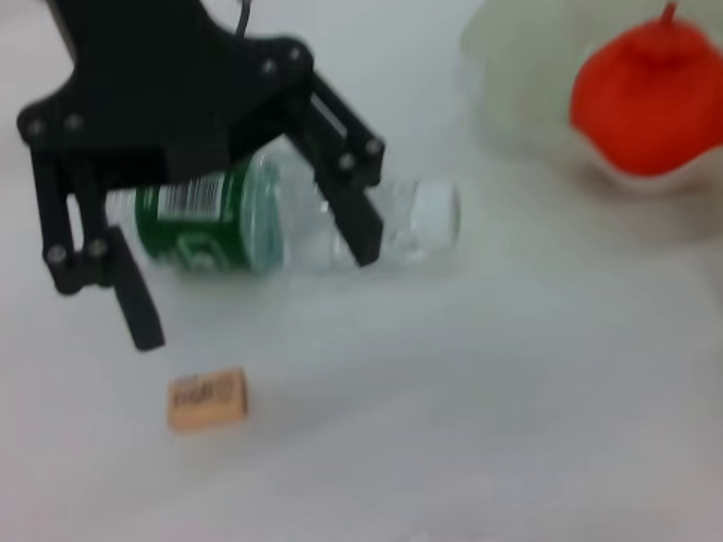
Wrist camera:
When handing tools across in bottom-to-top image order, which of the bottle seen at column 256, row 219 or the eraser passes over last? the bottle
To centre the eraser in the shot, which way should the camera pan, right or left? left
